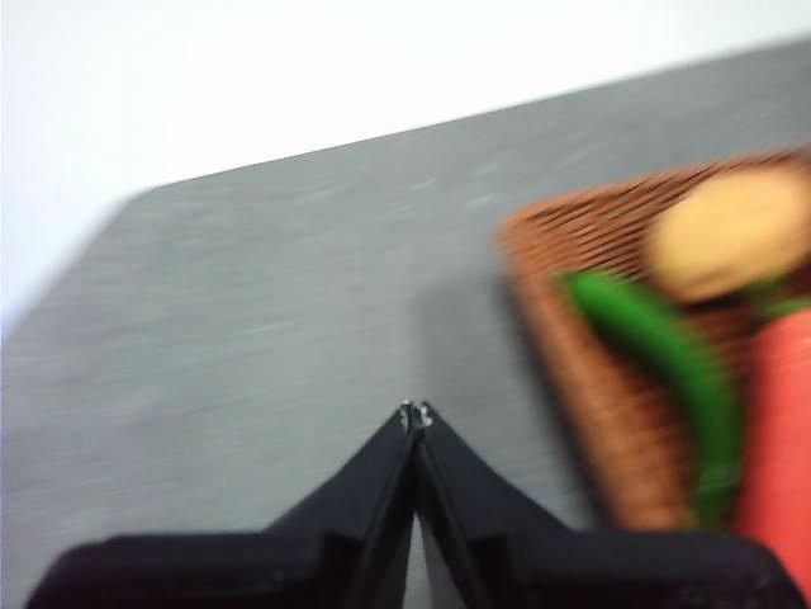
* **Image vertical correction to aim the jaws at the carrot at (773,514):** down
* **fingertip plane to the carrot at (773,514) (centimetres):** 5.0
* **the tan-yellow potato at (739,231) depth along approach from fingertips (centimetres):** 16.9
* **wrist cam up-down from the tool axis to the tan-yellow potato at (739,231) (centimetres):** 0.5 up
* **the green pepper at (626,314) depth along approach from fingertips (centimetres):** 15.0
* **the tan-yellow potato at (739,231) left-right relation to gripper:** right
* **the carrot at (773,514) side relative to gripper (left/right):** right
